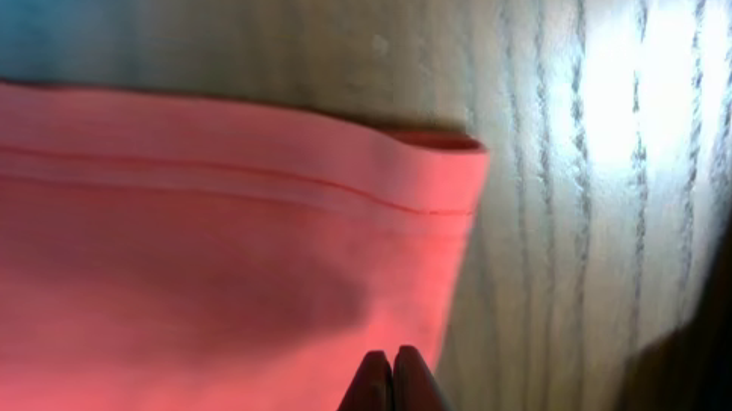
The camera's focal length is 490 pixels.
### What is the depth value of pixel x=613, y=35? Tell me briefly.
About 8.4 cm from the camera.

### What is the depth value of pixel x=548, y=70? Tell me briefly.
About 8.7 cm from the camera.

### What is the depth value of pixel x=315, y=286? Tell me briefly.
About 10.8 cm from the camera.

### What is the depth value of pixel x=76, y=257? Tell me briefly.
About 10.8 cm from the camera.

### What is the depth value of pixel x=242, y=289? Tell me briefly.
About 11.0 cm from the camera.

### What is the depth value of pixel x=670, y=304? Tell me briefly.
About 10.8 cm from the camera.

